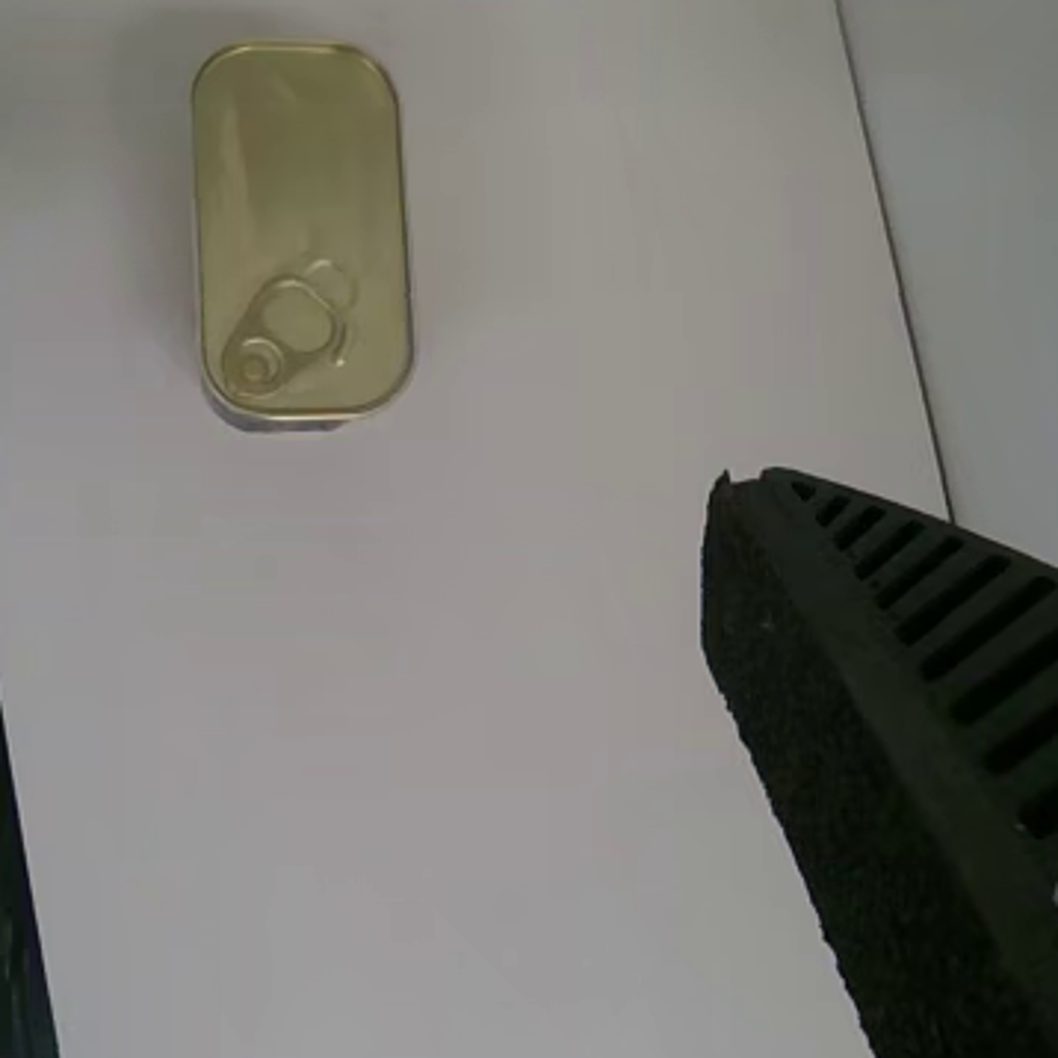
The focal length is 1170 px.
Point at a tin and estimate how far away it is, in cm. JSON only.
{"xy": [305, 214], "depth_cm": 30.2}
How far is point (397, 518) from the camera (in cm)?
34.3
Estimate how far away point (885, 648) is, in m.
0.09
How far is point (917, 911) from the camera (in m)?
0.07
